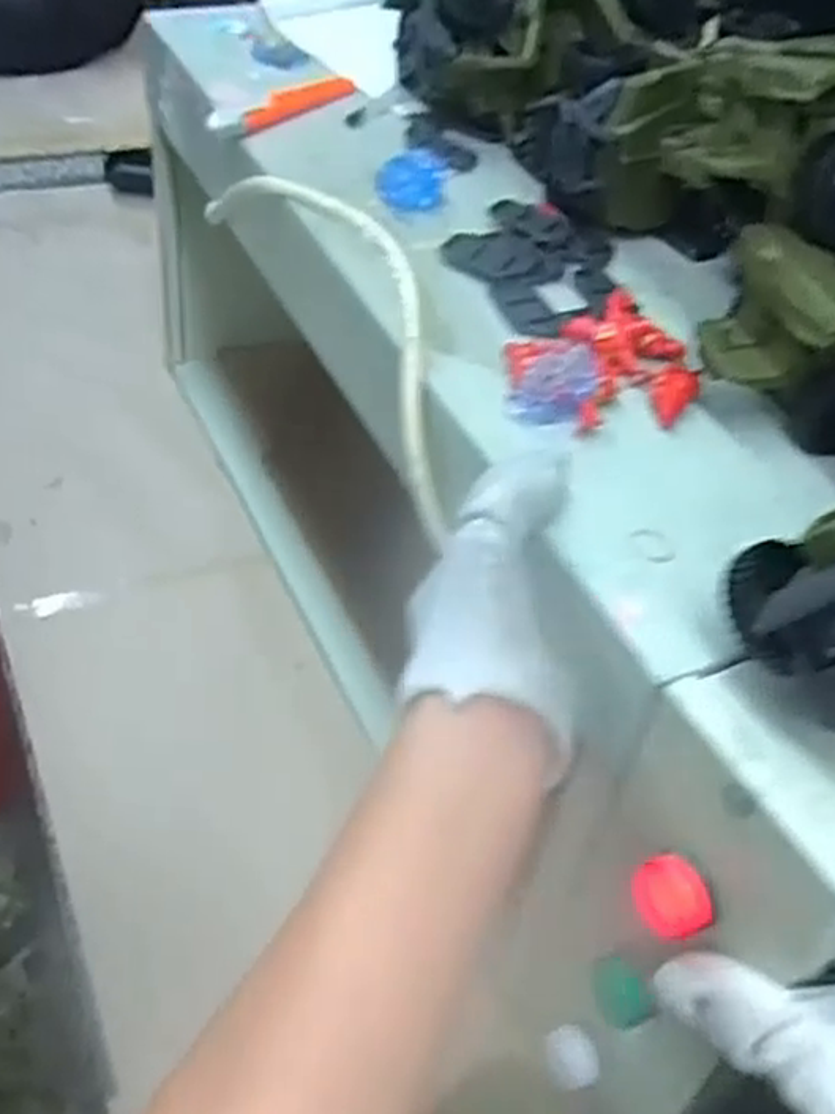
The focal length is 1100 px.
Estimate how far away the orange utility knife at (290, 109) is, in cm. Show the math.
Edge pixels: (211, 131), (352, 81)
Actual size across the line of sight ≈ 8.5 cm
Apparent size = √((352 - 211)² + (131 - 81)²) = 150 px
Distance = focal length × actual size / apparent size = 1100 × 8.5 / 150 = 62.3 cm
